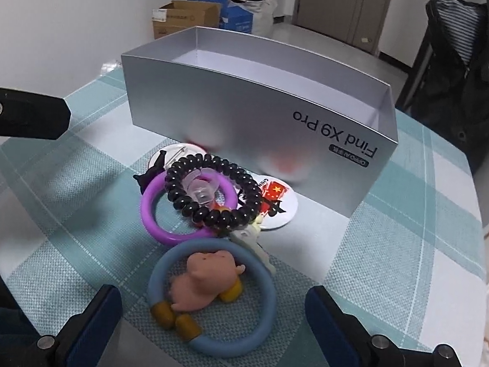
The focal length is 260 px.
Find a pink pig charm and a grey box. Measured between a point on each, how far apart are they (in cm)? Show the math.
Pink pig charm: pixel (211, 274), depth ≈ 10.5 cm
Grey box: pixel (290, 114), depth ≈ 12.1 cm
Offset across the image ≈ 8.6 cm
Depth offset = 12.1 − 10.5 = 1.6 cm
Total distance = √(offset across the image² + depth offset²) = √(8.6² + 1.6²) = 8.7 cm
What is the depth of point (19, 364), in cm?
5.2
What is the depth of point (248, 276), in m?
0.125
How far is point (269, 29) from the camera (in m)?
1.274
